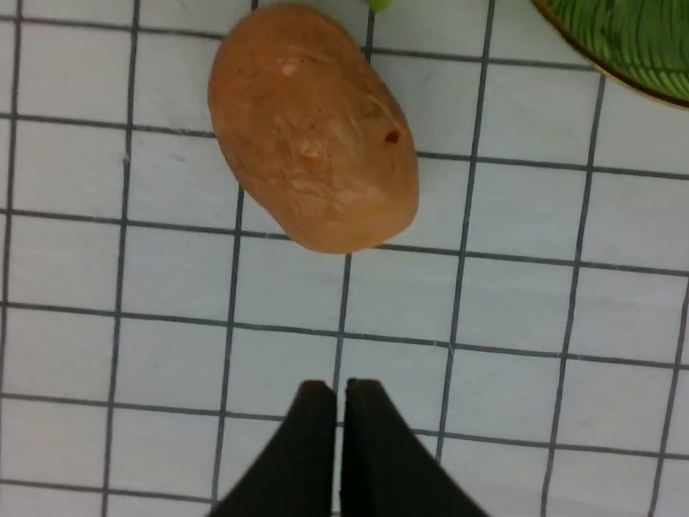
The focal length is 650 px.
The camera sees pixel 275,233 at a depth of 27.4 cm.
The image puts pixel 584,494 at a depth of 29.1 cm.
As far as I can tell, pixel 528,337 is 28.0 cm from the camera.
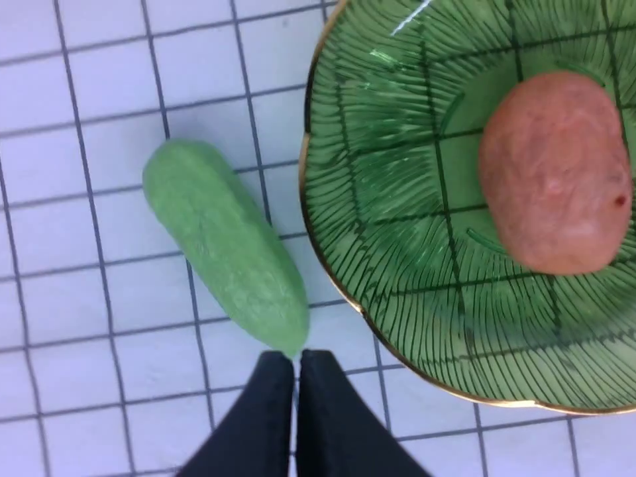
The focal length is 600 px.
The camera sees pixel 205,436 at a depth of 32.7 cm.
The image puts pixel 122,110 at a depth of 32.5 cm.
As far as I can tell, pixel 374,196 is 32.2 cm from the camera.
